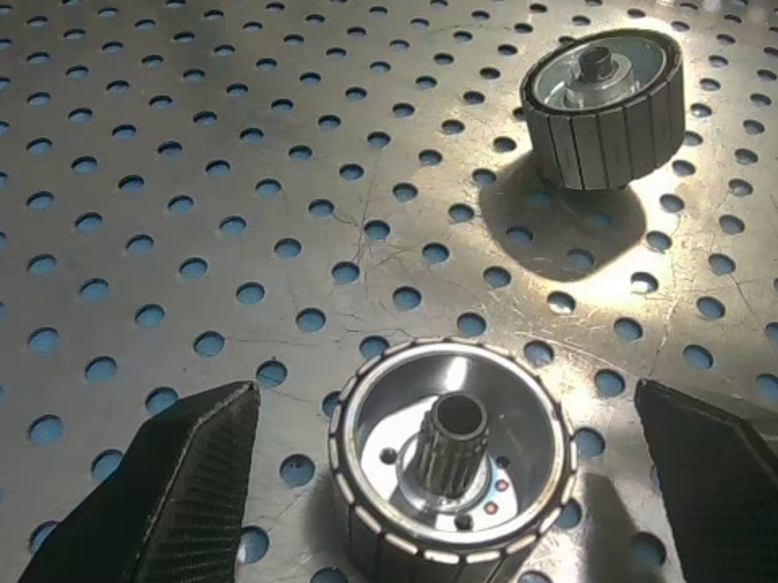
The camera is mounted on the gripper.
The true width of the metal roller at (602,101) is 3 centimetres.
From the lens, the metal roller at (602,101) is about 14 centimetres away.
